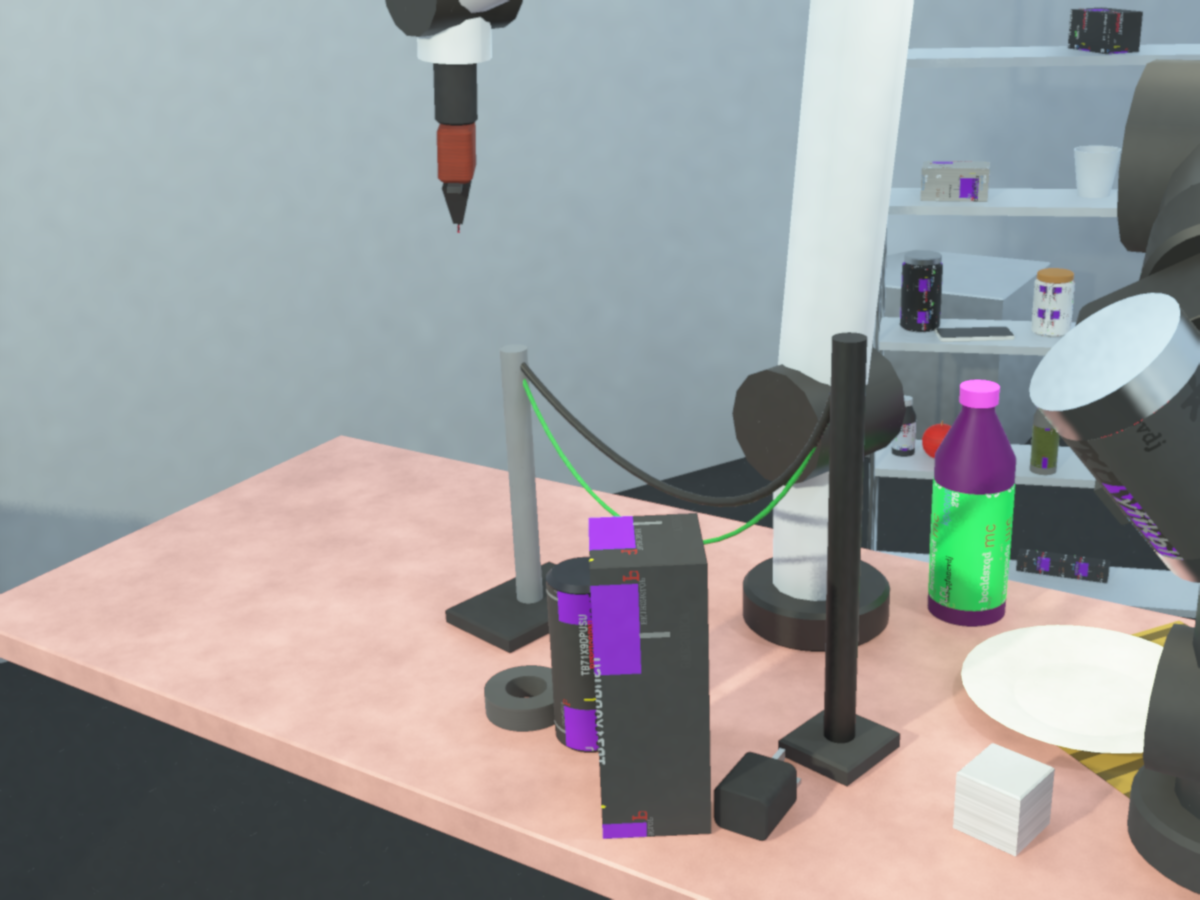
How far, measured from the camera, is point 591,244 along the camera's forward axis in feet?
10.873

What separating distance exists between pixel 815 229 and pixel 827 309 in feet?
0.198

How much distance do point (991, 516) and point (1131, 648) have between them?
0.474ft

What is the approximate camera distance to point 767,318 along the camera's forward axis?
3.661 meters

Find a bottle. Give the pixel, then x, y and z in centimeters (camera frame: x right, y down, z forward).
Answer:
[972, 513], at (29.6, 5.0, 110.6)

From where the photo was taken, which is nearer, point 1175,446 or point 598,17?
point 1175,446

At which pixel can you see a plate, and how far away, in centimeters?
(1066, 685), 104.4 centimeters

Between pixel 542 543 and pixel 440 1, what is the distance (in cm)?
50.8

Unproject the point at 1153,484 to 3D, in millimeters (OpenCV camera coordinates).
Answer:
(192, 12, 484)

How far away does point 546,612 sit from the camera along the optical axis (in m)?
1.164

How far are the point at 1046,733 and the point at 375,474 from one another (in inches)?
31.05

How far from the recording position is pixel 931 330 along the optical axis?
9.322ft

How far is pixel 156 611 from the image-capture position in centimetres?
122.8

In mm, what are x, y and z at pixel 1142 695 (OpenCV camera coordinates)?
(400, 181, 1027)

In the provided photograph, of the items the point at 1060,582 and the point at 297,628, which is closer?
the point at 297,628

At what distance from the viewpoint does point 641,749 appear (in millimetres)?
878

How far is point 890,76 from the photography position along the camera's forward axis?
957mm

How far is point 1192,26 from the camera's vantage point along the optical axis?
13.703ft

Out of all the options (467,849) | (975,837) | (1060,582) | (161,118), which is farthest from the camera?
(1060,582)
